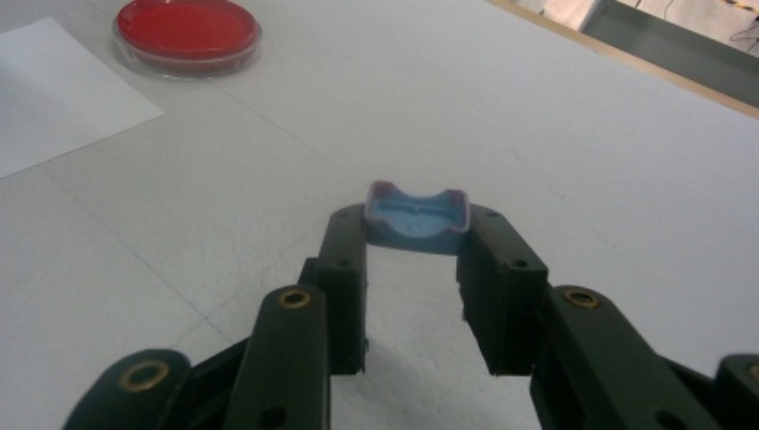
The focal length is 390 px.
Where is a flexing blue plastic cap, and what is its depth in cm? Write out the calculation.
Pixel: (414, 223)
Opposite edges: (366, 212), (467, 224)
Apparent span = sqrt((467 - 366)^2 + (224 - 212)^2) = 102 px
Physical span ≈ 2.2 cm
Depth = focal length * physical span / apparent span = 390 * 2.2 / 102 = 8.4 cm
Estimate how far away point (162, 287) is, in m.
0.14
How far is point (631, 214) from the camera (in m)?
0.21
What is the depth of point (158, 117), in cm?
19.1
